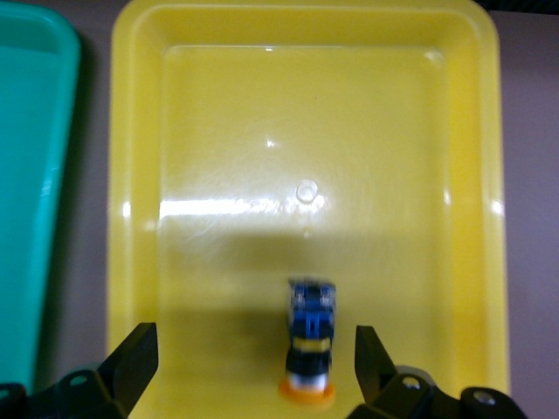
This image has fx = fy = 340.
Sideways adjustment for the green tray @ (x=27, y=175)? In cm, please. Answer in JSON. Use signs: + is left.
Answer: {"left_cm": 17.3}
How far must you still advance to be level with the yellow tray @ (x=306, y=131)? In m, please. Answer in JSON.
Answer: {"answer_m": 0.104}
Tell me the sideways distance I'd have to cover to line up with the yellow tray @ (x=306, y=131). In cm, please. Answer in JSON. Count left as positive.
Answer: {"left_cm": -3.0}
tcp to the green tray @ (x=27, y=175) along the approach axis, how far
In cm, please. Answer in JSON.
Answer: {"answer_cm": 9.0}
